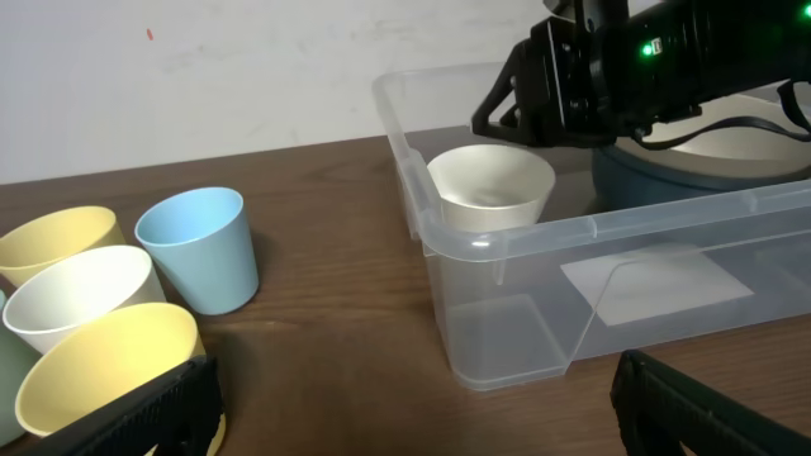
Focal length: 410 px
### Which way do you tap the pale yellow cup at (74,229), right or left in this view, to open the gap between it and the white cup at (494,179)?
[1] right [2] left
[2]

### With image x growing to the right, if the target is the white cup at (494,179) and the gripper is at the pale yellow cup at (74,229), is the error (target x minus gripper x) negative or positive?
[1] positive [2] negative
[1]

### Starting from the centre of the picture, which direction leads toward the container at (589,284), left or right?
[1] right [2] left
[1]

